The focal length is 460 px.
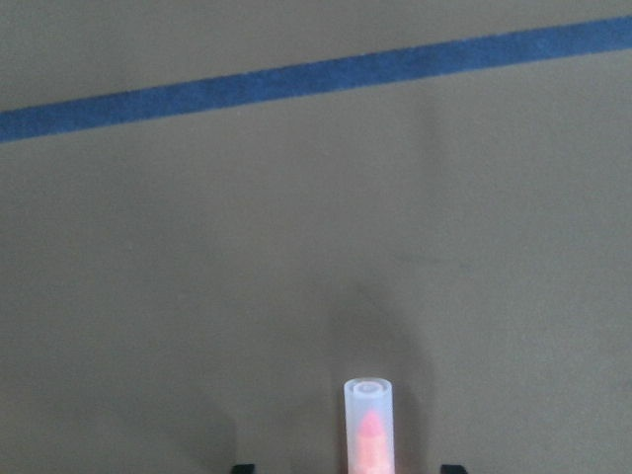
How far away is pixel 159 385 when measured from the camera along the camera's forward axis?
6.45 inches

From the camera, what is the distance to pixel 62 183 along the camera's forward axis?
0.519ft

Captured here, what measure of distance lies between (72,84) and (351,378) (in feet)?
0.455

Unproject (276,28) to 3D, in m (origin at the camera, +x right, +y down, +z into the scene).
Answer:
(-0.013, -0.069, 0.151)

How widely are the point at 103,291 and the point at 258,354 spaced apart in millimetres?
59

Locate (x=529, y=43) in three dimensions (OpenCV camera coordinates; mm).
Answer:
(69, -63, 148)

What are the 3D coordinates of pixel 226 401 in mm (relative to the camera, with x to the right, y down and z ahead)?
(-32, 58, 164)

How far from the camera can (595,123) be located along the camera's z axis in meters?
0.150

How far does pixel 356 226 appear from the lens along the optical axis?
0.156m

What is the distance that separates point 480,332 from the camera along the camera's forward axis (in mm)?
158

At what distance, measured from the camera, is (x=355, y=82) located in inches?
5.95

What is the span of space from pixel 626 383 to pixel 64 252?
200mm

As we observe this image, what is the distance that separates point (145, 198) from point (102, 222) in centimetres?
1.8

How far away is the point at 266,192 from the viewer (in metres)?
0.156

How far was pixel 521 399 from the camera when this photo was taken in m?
0.160

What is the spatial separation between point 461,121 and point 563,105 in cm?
3.3

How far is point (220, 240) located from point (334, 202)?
1.62 inches

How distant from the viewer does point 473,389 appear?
0.160 metres
